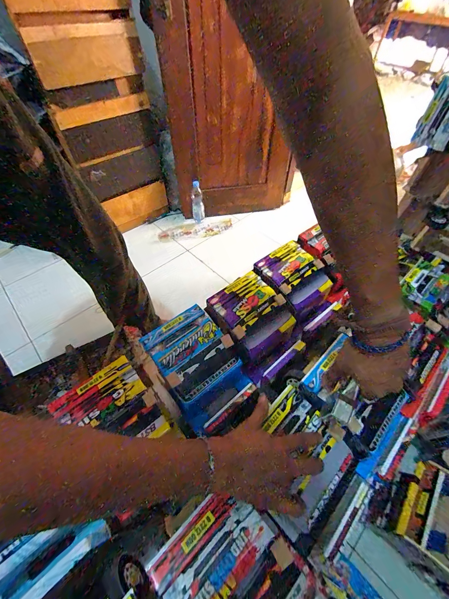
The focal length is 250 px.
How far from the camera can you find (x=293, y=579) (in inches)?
12.14

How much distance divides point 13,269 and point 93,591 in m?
1.291

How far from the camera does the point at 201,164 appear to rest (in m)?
1.286

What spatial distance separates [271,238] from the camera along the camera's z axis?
1.424 meters

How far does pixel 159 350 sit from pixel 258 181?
1.235 metres

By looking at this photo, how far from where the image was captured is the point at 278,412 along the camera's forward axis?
0.402 meters

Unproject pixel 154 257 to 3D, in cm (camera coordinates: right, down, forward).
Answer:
(-36.4, -21.9, 131.3)

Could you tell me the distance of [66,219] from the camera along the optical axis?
0.532 m

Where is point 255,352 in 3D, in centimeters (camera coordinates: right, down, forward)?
(6.3, 10.9, 51.6)

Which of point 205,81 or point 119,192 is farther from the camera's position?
point 119,192

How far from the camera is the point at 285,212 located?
5.089 ft

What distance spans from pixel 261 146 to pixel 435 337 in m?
1.131

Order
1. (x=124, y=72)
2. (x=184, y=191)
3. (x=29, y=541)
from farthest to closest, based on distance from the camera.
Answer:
1. (x=184, y=191)
2. (x=124, y=72)
3. (x=29, y=541)

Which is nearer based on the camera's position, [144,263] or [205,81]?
[205,81]

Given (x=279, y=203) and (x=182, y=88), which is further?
(x=279, y=203)

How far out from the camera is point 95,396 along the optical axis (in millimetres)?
427

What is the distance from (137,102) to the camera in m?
1.042

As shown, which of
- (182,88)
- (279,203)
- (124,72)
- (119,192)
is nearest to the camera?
(124,72)

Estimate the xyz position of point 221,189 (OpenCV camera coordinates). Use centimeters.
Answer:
(-1.7, -61.8, 141.3)

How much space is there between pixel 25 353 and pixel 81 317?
1.095 ft

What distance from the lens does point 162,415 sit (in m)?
0.438

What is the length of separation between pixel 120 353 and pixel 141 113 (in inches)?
39.38

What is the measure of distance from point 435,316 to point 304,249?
31.5 cm
